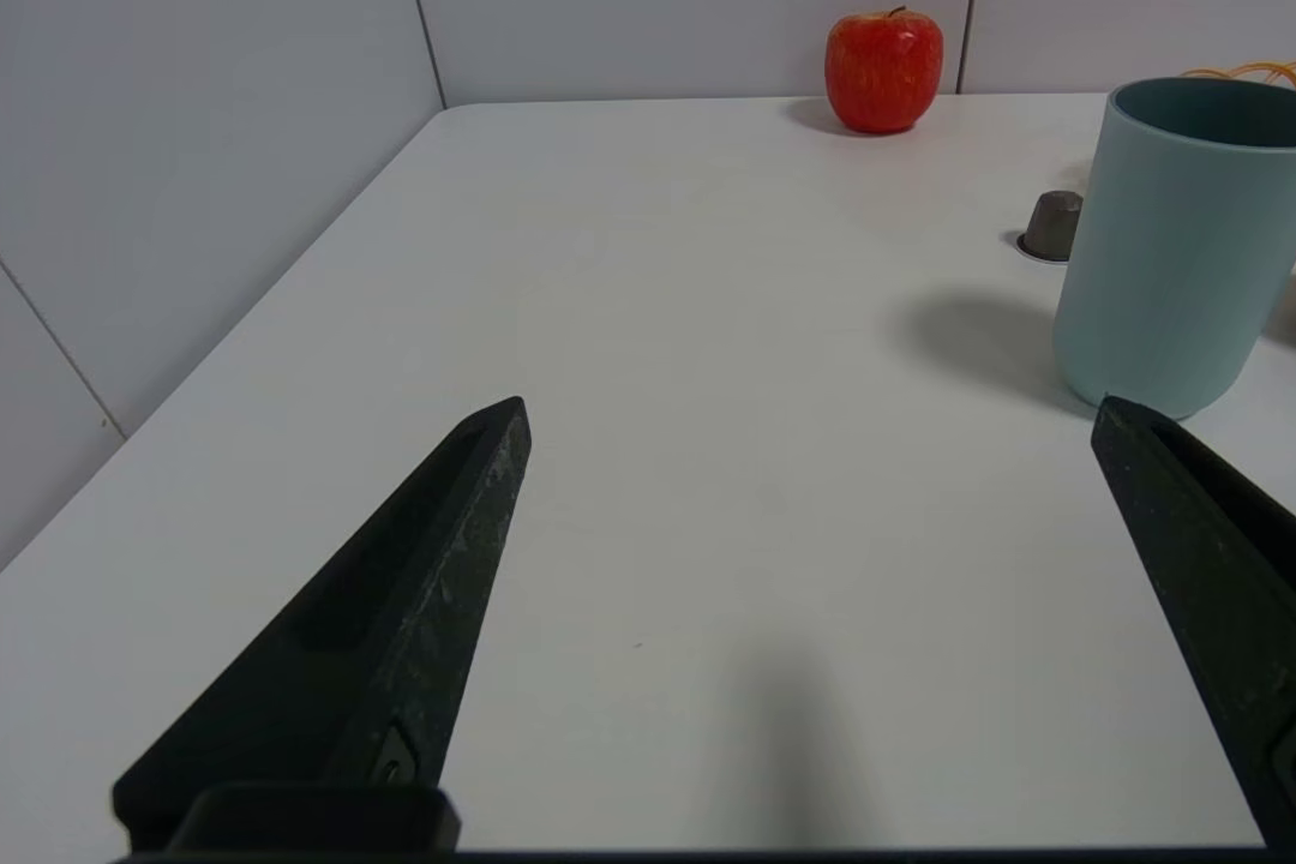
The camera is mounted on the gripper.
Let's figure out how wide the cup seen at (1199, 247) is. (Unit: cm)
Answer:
around 6.9 cm
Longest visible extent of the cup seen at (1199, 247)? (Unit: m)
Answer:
around 0.119 m
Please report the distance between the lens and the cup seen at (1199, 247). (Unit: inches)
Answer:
around 9.1 in
